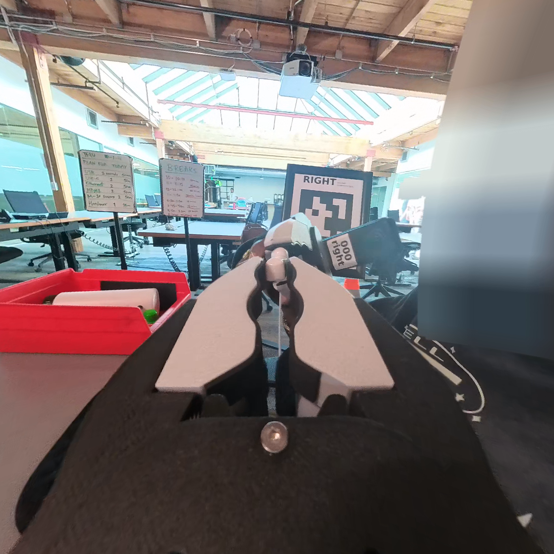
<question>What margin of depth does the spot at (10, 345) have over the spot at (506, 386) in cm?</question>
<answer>20.5</answer>
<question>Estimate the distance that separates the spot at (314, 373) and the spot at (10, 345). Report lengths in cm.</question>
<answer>59.7</answer>
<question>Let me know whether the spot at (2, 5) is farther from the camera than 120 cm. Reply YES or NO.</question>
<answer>YES</answer>
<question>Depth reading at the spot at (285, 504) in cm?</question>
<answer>4.1</answer>
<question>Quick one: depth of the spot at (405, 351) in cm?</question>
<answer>7.2</answer>
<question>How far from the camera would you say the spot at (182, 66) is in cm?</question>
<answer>344.1</answer>
